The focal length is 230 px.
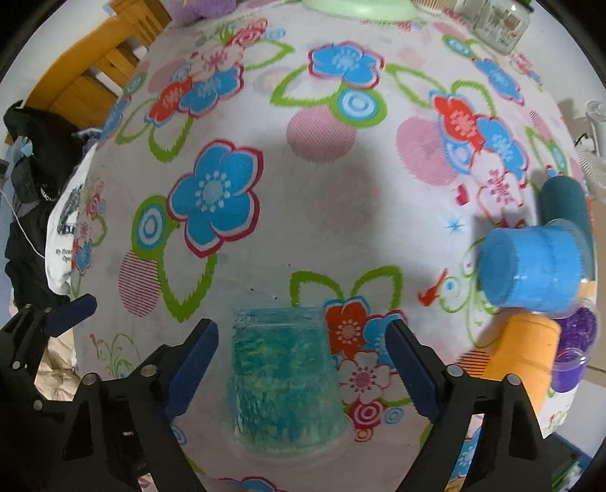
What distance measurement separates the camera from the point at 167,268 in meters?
0.167

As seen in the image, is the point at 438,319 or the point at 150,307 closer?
the point at 438,319

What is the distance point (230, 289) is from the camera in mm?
160

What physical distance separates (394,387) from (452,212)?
0.446 ft

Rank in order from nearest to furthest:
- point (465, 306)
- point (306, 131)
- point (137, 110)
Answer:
point (465, 306), point (306, 131), point (137, 110)

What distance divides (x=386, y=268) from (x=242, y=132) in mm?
154

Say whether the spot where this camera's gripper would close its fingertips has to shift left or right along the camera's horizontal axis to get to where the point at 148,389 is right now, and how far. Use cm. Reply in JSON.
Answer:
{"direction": "left", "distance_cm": 5.2}

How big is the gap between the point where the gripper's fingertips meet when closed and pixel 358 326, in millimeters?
43

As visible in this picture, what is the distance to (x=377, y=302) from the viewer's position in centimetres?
14.8

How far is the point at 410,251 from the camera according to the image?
0.485ft

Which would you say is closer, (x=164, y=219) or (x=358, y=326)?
(x=358, y=326)

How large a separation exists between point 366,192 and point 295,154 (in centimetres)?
6.0

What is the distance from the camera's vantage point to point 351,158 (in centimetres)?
15.6

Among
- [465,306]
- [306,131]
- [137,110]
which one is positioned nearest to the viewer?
[465,306]

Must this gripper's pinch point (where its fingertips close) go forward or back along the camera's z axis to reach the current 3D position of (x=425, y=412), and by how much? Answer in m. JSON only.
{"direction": "back", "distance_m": 0.065}

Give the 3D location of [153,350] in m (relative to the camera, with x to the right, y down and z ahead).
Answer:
(-0.129, 0.080, 0.163)

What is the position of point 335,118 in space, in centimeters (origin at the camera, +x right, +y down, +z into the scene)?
(2.7, -11.2, 16.0)

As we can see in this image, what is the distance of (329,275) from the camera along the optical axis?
0.502 feet

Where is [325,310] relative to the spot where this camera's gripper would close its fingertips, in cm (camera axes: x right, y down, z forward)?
(1.5, -0.2, 2.2)

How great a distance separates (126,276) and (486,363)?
1.065ft

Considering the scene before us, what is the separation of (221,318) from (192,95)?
221 mm

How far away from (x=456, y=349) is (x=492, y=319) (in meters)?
0.042

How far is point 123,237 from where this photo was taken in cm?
17.5

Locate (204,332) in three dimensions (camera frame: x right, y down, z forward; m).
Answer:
(-0.044, 0.034, 0.097)

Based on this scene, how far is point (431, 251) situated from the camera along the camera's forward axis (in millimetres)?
146

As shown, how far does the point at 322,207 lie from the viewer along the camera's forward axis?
15.6 cm

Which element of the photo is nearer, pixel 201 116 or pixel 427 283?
pixel 427 283
